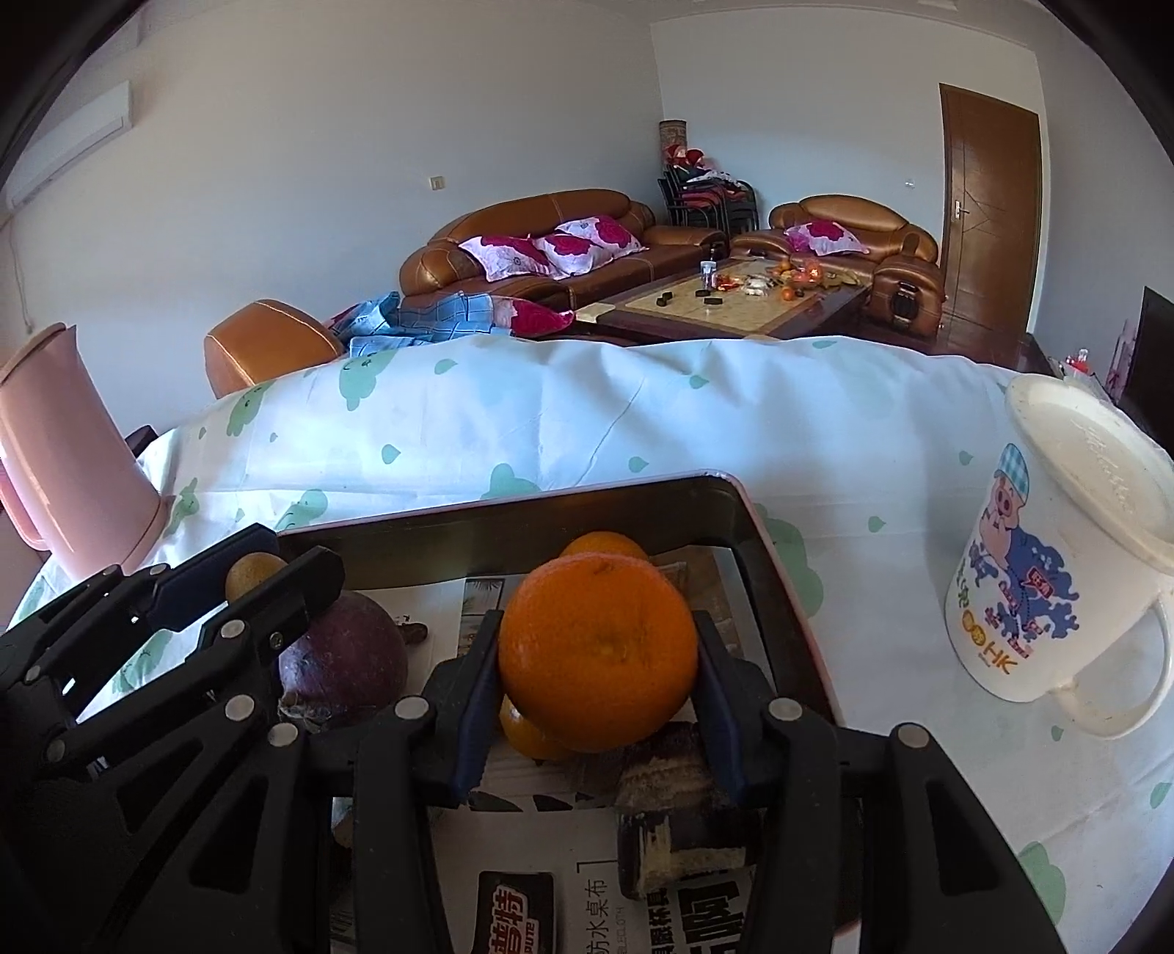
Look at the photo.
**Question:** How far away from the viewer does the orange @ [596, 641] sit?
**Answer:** 8.8 cm from the camera.

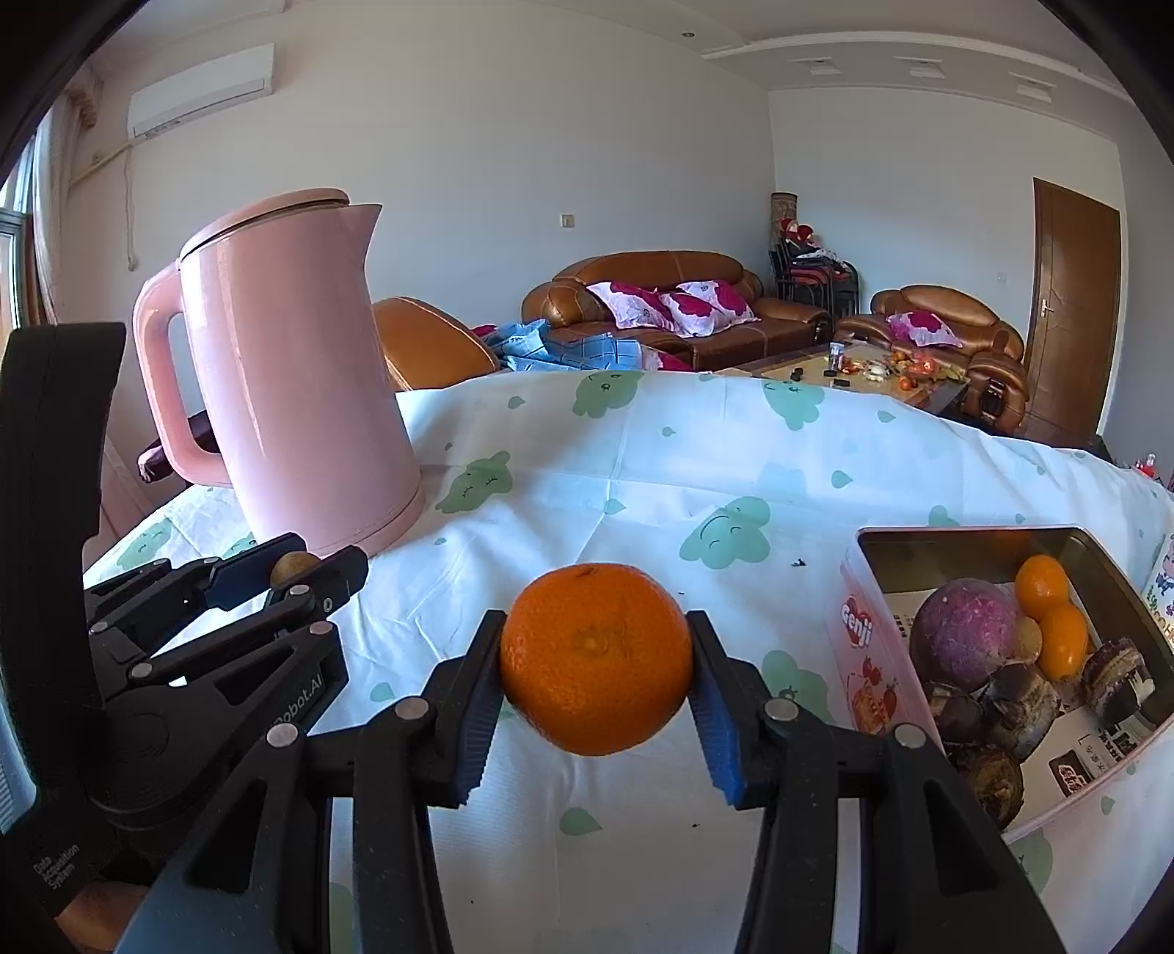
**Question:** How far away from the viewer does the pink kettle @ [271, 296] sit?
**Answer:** 17.8 cm from the camera.

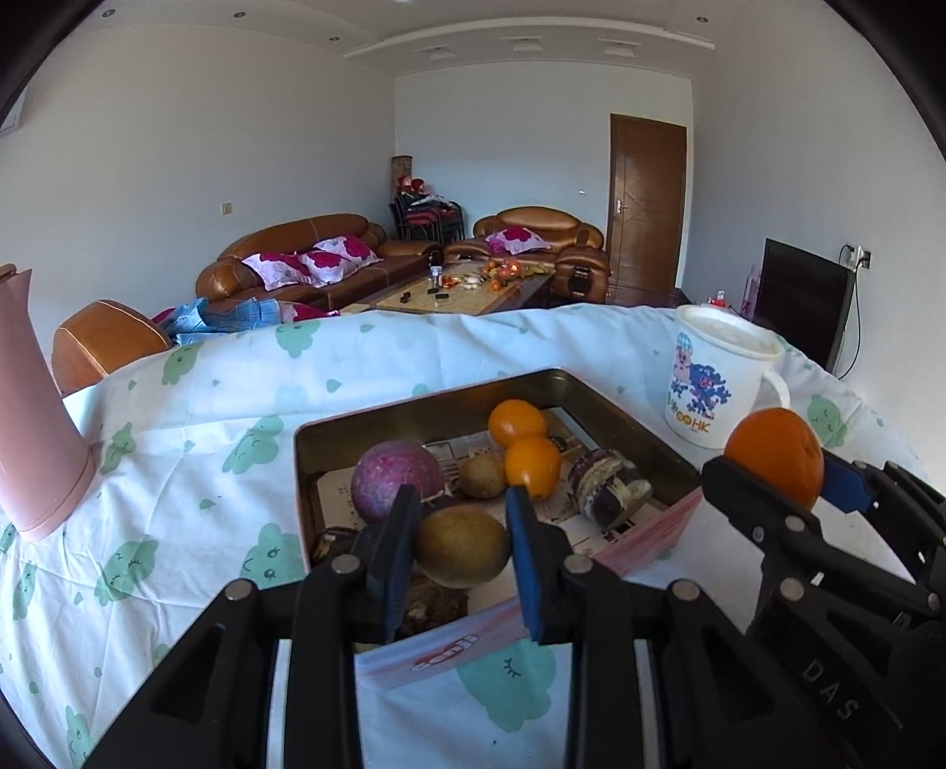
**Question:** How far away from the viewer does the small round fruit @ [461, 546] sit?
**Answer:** 9.6 cm from the camera.

